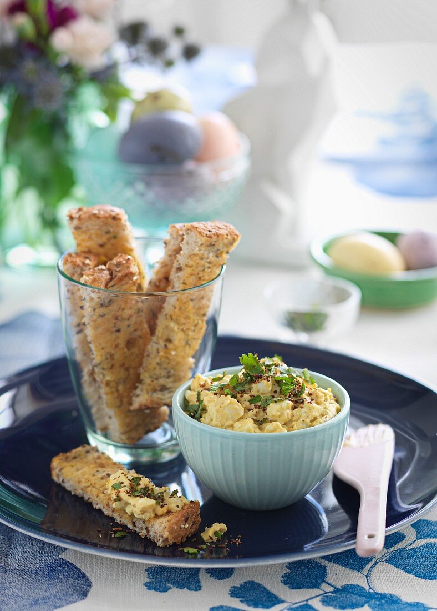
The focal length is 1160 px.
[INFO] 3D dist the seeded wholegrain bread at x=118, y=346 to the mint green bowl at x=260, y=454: 3.8 inches
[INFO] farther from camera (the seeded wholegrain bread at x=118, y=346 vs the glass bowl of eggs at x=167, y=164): The glass bowl of eggs
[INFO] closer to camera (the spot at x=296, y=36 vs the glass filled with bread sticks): The glass filled with bread sticks
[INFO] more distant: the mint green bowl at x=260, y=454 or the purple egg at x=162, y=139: The purple egg
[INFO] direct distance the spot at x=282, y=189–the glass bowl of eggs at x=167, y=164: 5.7 inches
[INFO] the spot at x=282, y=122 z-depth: 36.7 inches
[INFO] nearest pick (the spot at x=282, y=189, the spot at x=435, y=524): The spot at x=435, y=524
